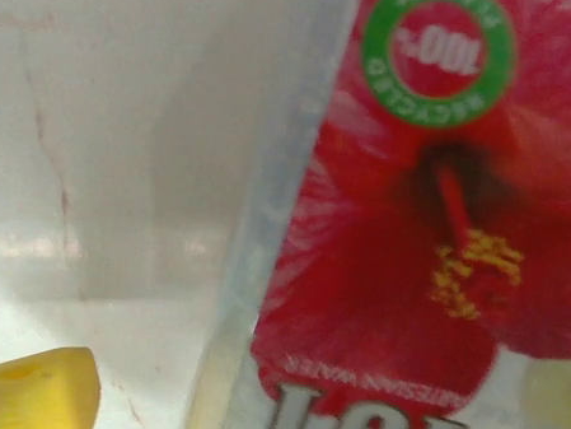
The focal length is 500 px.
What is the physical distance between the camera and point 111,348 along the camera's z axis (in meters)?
0.12

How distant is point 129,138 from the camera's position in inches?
3.79

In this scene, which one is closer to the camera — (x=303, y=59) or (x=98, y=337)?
(x=303, y=59)

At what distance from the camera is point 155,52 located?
9.0 cm

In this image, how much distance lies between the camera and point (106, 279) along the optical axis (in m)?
0.11

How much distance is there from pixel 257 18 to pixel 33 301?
0.252 ft

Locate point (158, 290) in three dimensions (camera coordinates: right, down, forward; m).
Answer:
(-0.027, 0.016, 0.110)

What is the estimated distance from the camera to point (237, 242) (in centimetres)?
10.5

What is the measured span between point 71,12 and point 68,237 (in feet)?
0.15

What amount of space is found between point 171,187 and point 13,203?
32 millimetres

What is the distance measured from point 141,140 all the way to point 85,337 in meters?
0.05

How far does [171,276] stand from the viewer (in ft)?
0.36

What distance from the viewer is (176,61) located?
0.09 metres

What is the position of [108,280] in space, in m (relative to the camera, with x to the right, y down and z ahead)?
(-0.038, 0.014, 0.109)

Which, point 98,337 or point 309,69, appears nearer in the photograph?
point 309,69

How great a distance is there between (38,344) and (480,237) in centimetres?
9.9

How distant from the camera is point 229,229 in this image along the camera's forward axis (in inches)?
4.09

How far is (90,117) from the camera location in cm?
9.5

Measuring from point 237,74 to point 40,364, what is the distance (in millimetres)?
60

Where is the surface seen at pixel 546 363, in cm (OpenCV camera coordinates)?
(3.6, 2.0, 6.7)
